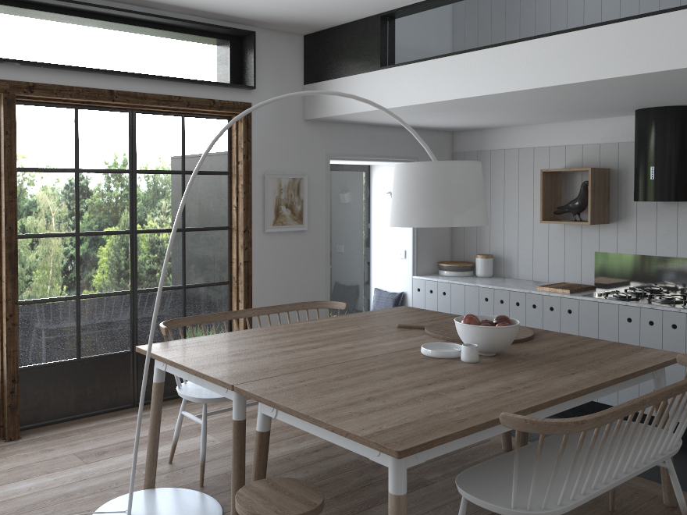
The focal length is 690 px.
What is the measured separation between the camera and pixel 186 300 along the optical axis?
5193 millimetres

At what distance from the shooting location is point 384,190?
6.87m

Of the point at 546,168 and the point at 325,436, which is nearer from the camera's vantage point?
the point at 325,436

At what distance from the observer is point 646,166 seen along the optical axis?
5.12 m

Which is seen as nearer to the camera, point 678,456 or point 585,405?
point 678,456

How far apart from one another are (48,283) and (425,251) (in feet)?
11.8

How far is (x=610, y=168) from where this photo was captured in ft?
18.9

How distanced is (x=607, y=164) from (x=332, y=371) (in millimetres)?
3670

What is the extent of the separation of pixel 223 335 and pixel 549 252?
11.3 ft

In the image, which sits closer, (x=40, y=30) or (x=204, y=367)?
(x=204, y=367)

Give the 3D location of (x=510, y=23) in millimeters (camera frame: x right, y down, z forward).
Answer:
(1017, -1439, 4230)

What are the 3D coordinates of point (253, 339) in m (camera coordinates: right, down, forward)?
(-0.49, 0.45, 3.76)

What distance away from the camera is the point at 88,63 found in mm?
4509

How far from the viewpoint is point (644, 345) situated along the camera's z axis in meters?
5.08

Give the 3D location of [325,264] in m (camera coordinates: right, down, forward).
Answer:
(-0.16, 0.06, 5.91)

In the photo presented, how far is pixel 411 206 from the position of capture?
10.0ft

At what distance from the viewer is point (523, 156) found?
633 cm

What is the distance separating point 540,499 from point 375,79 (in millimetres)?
3284

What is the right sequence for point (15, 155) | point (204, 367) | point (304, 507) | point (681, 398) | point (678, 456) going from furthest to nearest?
point (678, 456) > point (15, 155) > point (204, 367) > point (681, 398) > point (304, 507)

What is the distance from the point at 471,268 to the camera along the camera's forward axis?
6630 mm

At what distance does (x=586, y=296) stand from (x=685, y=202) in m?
1.00

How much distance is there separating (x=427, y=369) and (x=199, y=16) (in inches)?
126

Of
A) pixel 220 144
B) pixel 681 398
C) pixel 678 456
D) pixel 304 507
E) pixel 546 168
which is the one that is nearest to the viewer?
pixel 304 507
